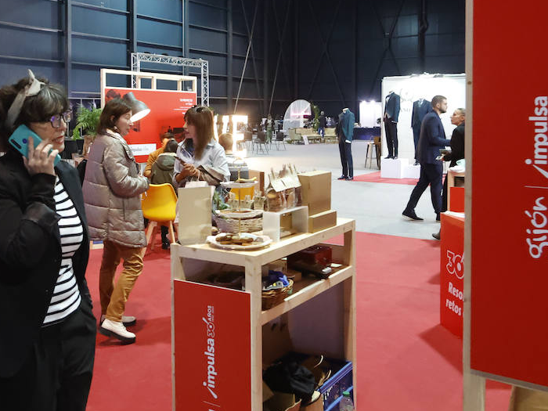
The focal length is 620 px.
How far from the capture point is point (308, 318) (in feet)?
9.47

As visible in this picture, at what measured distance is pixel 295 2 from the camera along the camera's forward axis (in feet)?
88.8

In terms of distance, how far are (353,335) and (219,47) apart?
20863 mm

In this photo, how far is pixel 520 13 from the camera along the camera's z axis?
4.64 feet

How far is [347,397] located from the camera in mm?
2634

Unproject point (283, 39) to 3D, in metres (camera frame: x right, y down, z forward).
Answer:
(0.31, -6.96, 26.40)

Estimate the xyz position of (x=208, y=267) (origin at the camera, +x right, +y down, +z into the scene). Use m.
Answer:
(-0.25, 0.23, 2.33)

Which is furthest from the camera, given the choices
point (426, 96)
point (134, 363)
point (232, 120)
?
point (426, 96)

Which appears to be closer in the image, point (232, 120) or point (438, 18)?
point (232, 120)

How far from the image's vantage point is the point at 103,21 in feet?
57.1

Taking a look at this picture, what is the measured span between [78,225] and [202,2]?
21.1 m

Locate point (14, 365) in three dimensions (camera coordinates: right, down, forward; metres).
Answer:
(-0.63, 0.39, 1.43)

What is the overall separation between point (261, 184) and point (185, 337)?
807 mm

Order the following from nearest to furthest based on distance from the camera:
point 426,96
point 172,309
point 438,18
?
point 172,309, point 426,96, point 438,18

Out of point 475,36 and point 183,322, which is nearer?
point 475,36

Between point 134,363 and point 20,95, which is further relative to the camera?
point 134,363

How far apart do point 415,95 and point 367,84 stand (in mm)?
12251

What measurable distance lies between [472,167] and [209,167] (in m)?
3.12

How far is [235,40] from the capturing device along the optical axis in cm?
2343

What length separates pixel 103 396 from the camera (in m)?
2.95

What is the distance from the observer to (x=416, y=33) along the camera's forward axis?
25.4 meters

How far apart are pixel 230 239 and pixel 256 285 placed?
25 centimetres

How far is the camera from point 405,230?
24.6 feet
